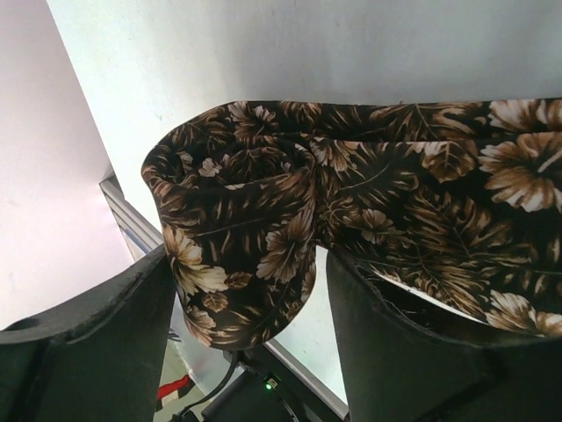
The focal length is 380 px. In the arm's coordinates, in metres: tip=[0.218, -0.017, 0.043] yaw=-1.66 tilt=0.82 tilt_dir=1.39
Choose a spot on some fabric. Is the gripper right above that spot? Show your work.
Fabric: at (462, 192)
Going straight down, the gripper lands at: (306, 212)
Gap right in the image ~ 0.054 m
Gap up in the image ~ 0.057 m
Image right, in the arm's axes = (cos(yaw), sin(yaw)) = (cos(-1.66), sin(-1.66)) = (-0.089, -0.996)
Image up, in the arm's axes = (-sin(yaw), cos(yaw)) = (0.996, -0.089)
Move = gap right * image right + gap up * image up = 0.054 * (-0.089, -0.996) + 0.057 * (0.996, -0.089) = (0.052, -0.059) m
Target = tip + move = (0.218, -0.017) + (0.052, -0.059) = (0.270, -0.076) m
Distance to move = sqrt(0.052**2 + (-0.059)**2) = 0.079 m
Lined up (within 0.02 m)? 0.079 >= 0.02, so no
